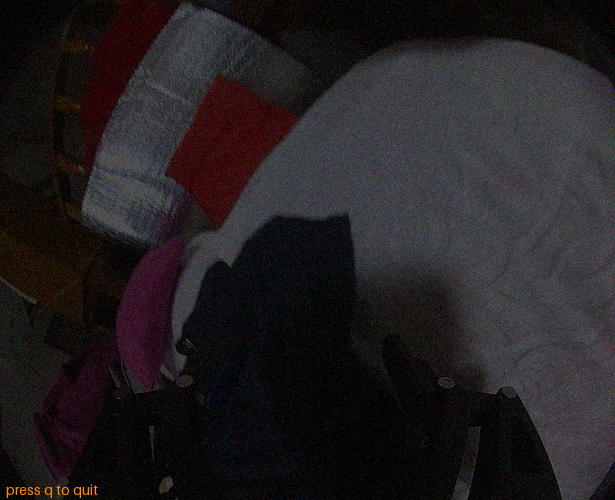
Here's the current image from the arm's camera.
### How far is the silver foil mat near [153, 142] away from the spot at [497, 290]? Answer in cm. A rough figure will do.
Looks like 94 centimeters.

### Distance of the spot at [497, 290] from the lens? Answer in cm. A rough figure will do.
Looks like 10 centimeters.

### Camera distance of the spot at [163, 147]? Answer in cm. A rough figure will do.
63 centimeters, roughly.

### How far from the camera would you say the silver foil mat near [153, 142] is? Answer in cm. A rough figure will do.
The camera is 60 centimeters from the silver foil mat near [153, 142].

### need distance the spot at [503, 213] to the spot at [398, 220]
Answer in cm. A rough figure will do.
About 8 centimeters, straight-line.

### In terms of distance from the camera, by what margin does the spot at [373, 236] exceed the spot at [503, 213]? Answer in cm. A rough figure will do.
Around 8 centimeters, I think.

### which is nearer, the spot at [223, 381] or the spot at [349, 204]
Going with the spot at [223, 381].

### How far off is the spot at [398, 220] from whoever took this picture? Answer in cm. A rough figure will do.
It's 17 centimeters away.

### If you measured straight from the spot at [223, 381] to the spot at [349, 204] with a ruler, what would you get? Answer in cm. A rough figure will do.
approx 19 centimeters

